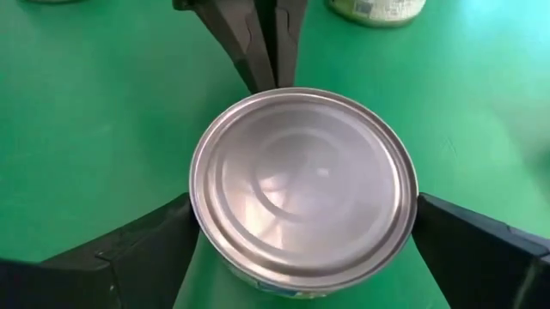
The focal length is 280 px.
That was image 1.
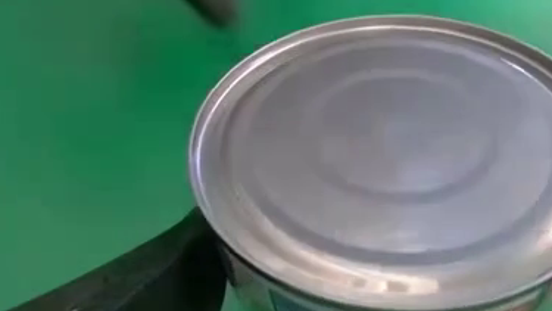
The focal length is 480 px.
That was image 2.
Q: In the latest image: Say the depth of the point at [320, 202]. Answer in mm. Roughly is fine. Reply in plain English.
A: The point at [320, 202] is at a depth of 86 millimeters.
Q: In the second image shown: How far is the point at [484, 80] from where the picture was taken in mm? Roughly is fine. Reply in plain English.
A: From where the picture was taken, the point at [484, 80] is about 96 millimeters away.
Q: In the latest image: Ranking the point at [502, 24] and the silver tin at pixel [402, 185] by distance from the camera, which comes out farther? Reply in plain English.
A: Of the point at [502, 24] and the silver tin at pixel [402, 185], the camera is farther from the point at [502, 24].
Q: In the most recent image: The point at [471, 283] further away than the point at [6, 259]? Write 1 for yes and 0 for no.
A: 0
